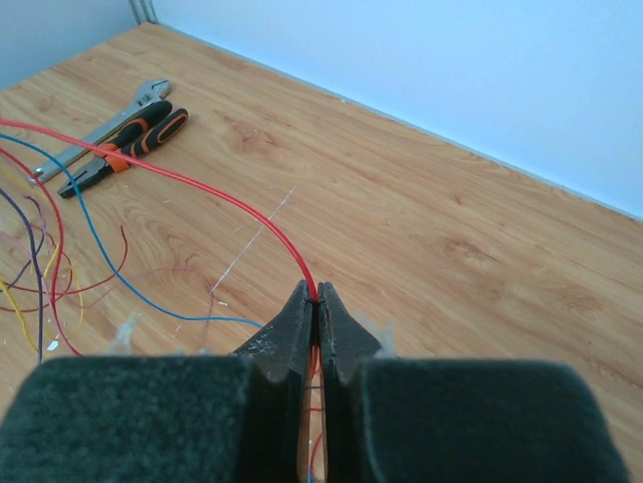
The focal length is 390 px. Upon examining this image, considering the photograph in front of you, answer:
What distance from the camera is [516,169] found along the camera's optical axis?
0.491 metres

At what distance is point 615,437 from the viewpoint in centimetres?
30.4

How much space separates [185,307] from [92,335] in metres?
0.088

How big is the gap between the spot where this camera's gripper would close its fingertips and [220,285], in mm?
267

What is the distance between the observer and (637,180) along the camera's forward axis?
43.3cm

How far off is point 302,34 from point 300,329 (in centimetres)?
59.4

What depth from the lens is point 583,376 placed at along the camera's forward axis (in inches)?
13.09

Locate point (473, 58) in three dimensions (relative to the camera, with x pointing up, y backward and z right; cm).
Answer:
(21.2, -45.7, 18.3)

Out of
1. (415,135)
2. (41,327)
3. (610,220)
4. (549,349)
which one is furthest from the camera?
(415,135)

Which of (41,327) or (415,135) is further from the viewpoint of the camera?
(415,135)

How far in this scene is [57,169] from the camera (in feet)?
1.656

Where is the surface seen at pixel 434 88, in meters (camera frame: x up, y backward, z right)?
(0.199, -0.513, 0.153)

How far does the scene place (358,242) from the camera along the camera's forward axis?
1.399 ft

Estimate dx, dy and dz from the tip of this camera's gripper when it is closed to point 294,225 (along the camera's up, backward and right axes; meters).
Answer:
(0.034, -0.294, -0.020)

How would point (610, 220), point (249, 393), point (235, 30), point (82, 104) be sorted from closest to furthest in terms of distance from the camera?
point (249, 393) → point (610, 220) → point (82, 104) → point (235, 30)

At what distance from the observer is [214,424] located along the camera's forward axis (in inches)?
1.21

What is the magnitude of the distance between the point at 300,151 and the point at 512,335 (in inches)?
13.02

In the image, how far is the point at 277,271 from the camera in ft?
1.334

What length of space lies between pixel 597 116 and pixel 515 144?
9.2 centimetres

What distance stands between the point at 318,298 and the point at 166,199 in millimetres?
401

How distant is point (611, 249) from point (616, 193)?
85 mm

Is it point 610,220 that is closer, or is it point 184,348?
point 184,348

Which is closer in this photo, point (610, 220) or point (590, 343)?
point (590, 343)

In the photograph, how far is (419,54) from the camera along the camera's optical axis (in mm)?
496

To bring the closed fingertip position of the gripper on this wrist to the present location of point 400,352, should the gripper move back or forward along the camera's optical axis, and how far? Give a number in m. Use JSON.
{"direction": "forward", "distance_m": 0.201}

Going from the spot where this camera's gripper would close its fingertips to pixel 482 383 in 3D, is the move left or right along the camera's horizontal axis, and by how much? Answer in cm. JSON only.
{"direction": "right", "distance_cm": 2.0}

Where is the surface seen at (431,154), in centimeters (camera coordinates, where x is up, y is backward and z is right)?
(11.0, -51.0, 14.7)
